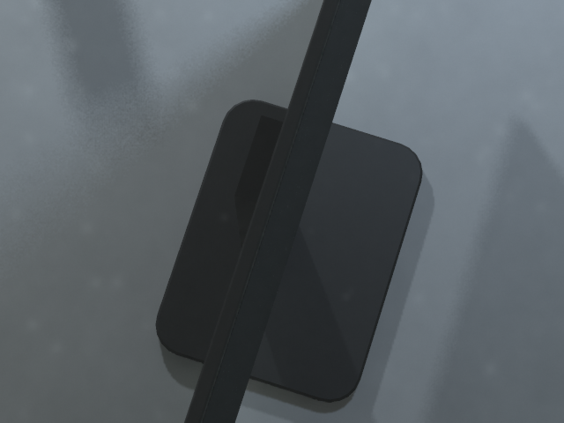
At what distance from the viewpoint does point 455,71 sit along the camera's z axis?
1.237m

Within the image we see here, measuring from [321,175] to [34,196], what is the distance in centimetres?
23.5

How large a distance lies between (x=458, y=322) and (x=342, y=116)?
19.5 cm

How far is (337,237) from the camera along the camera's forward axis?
1.198m

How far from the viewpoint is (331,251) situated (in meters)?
1.195

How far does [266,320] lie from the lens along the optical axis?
1.084 metres

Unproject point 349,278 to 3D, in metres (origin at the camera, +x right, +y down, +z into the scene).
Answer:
(0.054, 0.053, 1.191)

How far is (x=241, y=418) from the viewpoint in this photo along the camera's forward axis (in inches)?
46.38

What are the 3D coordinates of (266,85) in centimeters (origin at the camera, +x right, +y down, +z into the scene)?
(-1.3, -10.5, 123.4)

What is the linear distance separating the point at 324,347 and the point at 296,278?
60 millimetres

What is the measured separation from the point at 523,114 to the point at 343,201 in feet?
0.553

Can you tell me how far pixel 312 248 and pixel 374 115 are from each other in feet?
0.415

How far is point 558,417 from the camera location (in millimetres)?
1179

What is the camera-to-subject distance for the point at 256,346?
1.051 m

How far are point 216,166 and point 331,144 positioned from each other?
96 millimetres

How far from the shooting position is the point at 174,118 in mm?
1228

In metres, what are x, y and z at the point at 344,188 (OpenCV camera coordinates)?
(0.050, -0.019, 1.206)

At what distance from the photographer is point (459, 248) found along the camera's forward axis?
120.6cm
